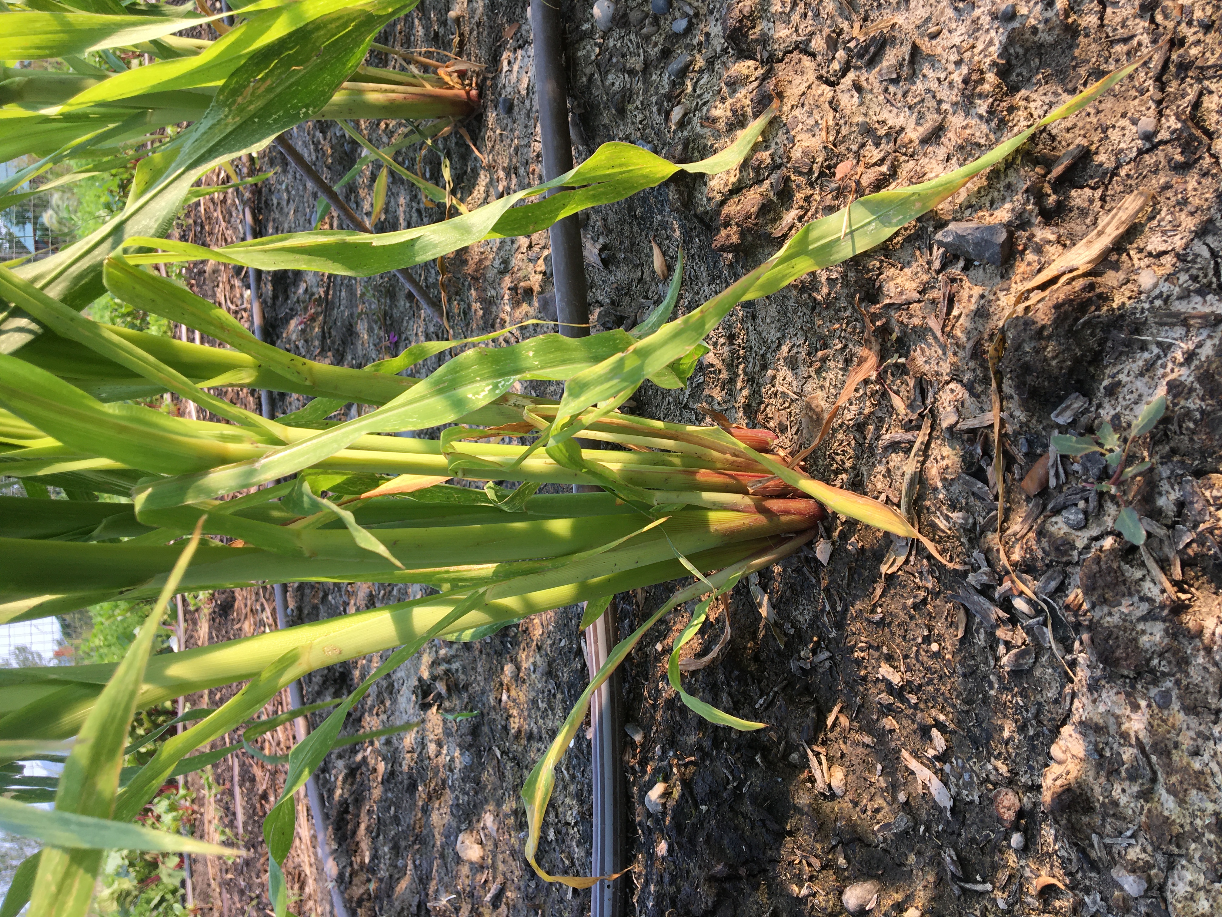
[request] Tell me the distance between the camera and the green corn leaf at x=466, y=227. Use inches. A rough figure will do. Tell me briefly.
[reply] 16 in from the camera.
[request] What's the depth to the gray stone at x=976, y=241? Use inches. A rough figure will do. Answer in a sentence.
[reply] I'd say 18 in.
[request] Can you tell me which is farther away, the spot at pixel x=1043, y=85 or the spot at pixel x=44, y=391? Answer in a sentence.
[reply] The spot at pixel x=1043, y=85 is the farther one.
